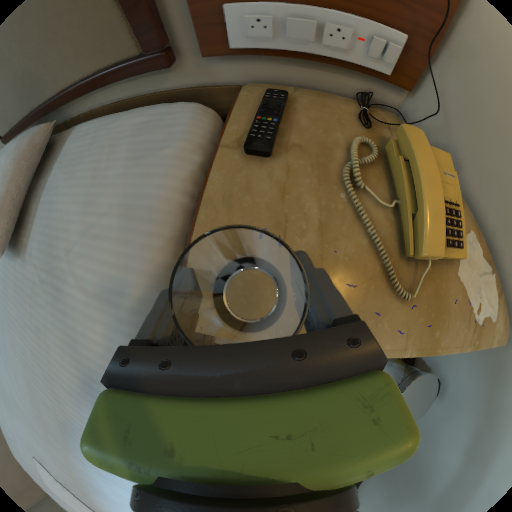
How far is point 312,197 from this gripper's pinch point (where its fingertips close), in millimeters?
190

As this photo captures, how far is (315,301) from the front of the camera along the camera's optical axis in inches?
3.66

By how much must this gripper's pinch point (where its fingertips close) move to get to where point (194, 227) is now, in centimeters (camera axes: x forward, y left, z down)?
(13.5, 7.9, -5.5)

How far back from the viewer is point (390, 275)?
0.256 metres

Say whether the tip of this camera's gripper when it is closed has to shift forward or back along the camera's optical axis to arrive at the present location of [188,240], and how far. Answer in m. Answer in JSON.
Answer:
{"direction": "forward", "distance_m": 0.143}

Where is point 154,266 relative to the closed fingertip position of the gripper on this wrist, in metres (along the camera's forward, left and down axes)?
(0.132, 0.142, 0.001)

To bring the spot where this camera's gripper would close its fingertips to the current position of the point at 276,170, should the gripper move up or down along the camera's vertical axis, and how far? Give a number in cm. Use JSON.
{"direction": "up", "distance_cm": 14.5}

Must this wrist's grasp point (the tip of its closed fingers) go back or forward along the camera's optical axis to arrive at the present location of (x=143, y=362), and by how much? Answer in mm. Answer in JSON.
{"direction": "back", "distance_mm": 95}

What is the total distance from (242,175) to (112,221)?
9.19 inches

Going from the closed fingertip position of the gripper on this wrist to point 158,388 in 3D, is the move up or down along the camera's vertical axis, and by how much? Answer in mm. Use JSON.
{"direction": "down", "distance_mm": 25}

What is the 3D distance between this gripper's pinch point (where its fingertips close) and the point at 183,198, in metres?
0.222

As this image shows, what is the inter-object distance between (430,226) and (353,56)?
313 mm

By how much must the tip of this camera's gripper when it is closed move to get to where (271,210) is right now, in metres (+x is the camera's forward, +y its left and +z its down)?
(0.133, -0.031, -0.078)

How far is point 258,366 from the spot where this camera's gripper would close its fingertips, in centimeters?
10.0

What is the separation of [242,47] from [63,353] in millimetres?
676

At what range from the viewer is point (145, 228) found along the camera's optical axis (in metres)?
0.288

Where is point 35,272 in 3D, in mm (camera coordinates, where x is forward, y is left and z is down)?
(288, 518, 39)

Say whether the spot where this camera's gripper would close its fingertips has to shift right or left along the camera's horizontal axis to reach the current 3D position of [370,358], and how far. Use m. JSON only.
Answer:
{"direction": "right", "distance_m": 0.042}

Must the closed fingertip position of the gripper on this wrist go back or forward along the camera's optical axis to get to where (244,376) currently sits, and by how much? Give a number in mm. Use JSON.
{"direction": "back", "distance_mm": 101}

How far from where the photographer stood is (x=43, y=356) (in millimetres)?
255
